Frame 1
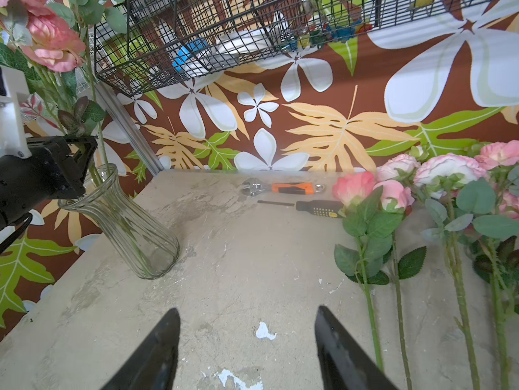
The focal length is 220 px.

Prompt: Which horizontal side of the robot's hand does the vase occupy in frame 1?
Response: Left

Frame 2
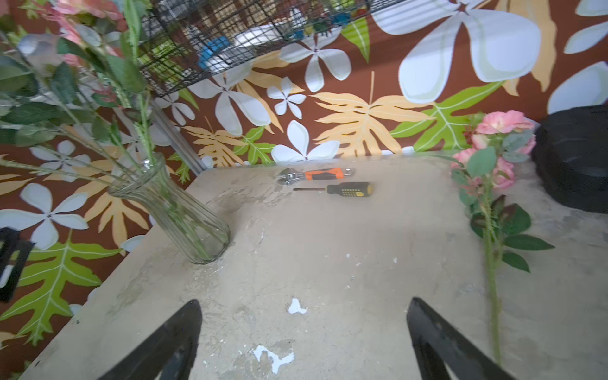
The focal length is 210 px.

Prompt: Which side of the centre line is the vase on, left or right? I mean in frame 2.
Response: Left

